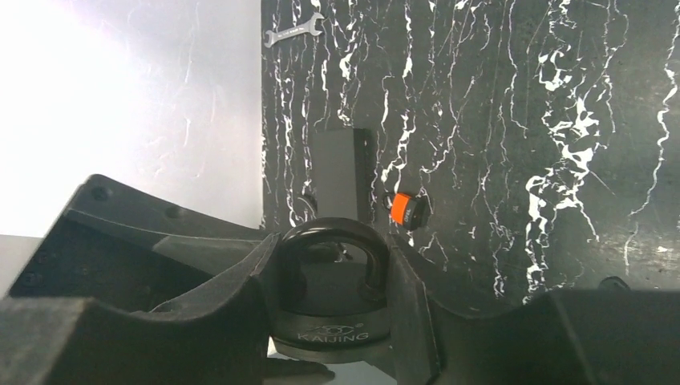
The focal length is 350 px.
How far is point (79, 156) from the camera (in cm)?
60.8
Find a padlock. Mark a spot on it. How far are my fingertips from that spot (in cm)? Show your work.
Where the fingertips would meet: at (336, 240), depth ≈ 14.9 cm
Padlock: at (331, 320), depth ≈ 13.8 cm
Forward = object depth - fingertip depth = 13.8 - 14.9 = -1.1 cm
Right of the fingertips ≈ -0.2 cm
Down from the fingertips ≈ 3.0 cm
Total distance = √(forward² + right² + down²) = √((-1.1)² + (-0.2)² + 3.0²) = 3.2 cm
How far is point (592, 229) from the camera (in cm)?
35.8
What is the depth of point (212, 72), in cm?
74.2
